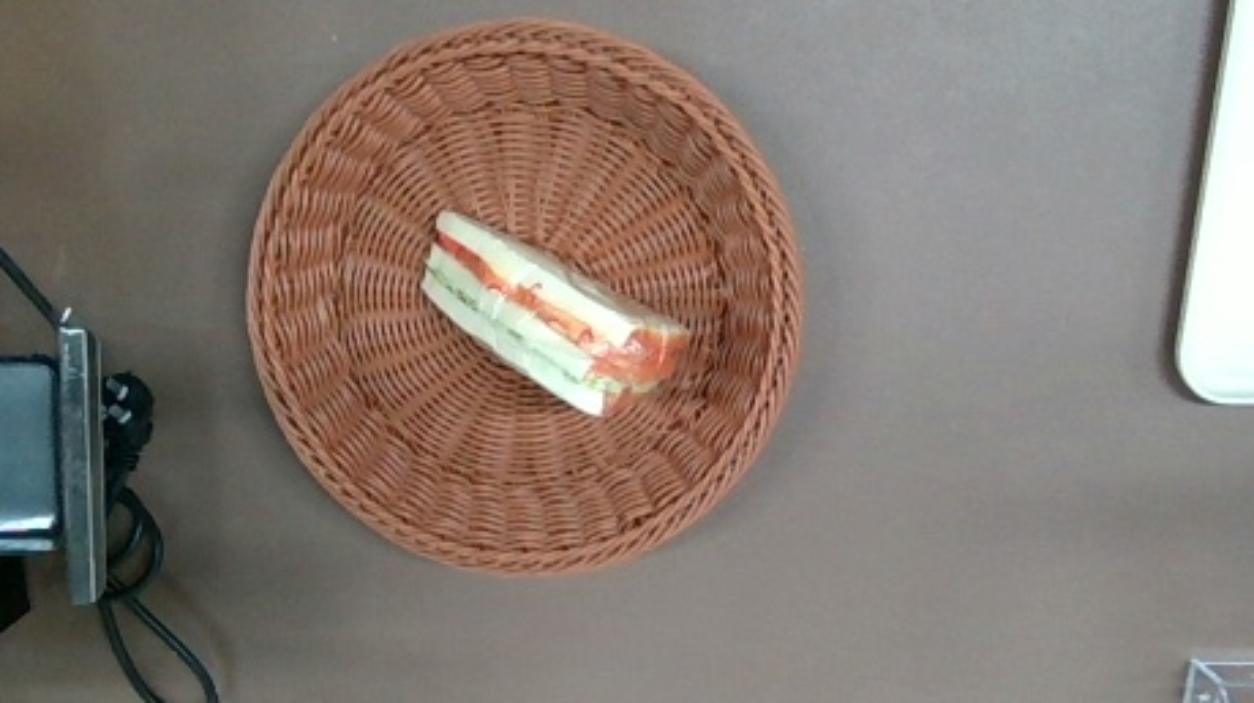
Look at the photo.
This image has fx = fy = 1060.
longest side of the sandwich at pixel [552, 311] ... 14.7 cm
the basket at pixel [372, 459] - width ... 29.4 cm
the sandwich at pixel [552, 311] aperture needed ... 5.8 cm
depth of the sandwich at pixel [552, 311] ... 53.1 cm
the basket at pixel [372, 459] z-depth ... 60.0 cm
